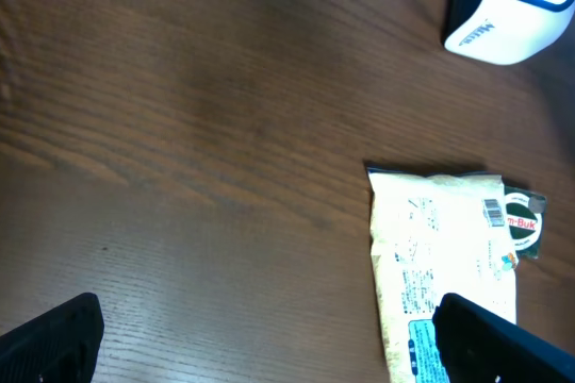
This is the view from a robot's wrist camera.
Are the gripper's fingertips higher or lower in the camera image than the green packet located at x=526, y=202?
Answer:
lower
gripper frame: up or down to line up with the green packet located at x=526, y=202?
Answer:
down
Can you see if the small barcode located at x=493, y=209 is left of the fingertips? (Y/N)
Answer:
N
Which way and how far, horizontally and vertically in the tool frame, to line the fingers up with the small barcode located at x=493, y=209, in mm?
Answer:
right 198mm / down 72mm
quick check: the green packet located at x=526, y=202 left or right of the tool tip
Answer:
right
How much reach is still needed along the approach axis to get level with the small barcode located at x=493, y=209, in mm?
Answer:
191mm
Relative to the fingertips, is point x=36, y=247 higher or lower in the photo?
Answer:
higher
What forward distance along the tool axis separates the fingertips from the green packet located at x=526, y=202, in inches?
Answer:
8.7in
